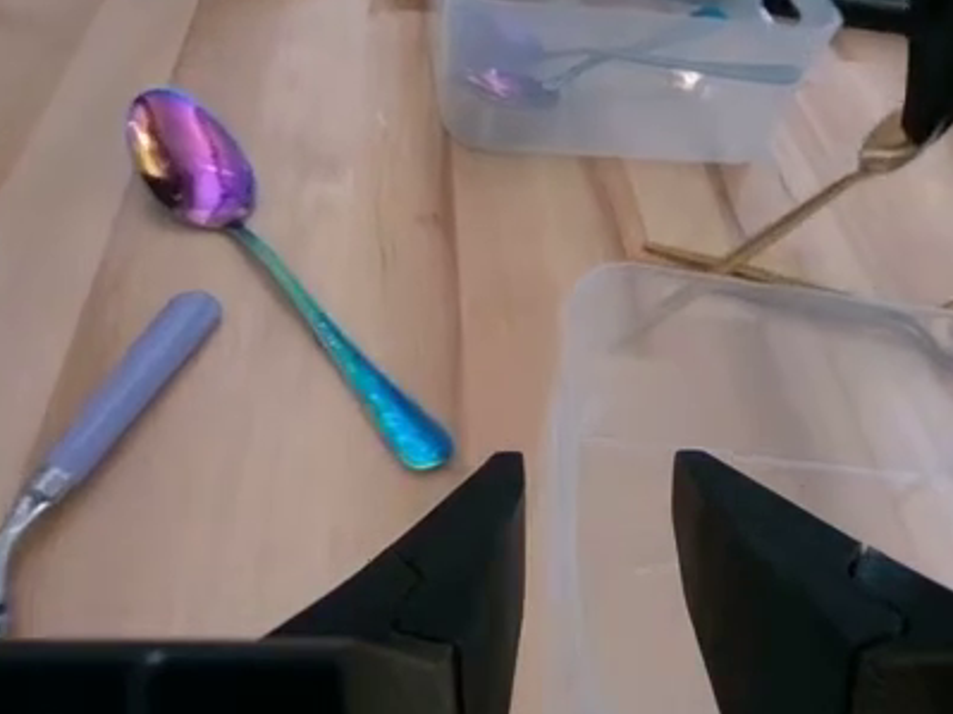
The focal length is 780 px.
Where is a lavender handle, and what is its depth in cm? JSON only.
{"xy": [163, 349], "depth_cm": 26.8}
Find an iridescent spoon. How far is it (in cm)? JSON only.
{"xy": [189, 158], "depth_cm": 30.8}
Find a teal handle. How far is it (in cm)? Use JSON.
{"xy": [412, 433], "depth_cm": 26.8}
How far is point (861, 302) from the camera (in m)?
0.37
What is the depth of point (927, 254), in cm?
40.7
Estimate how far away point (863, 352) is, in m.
0.35
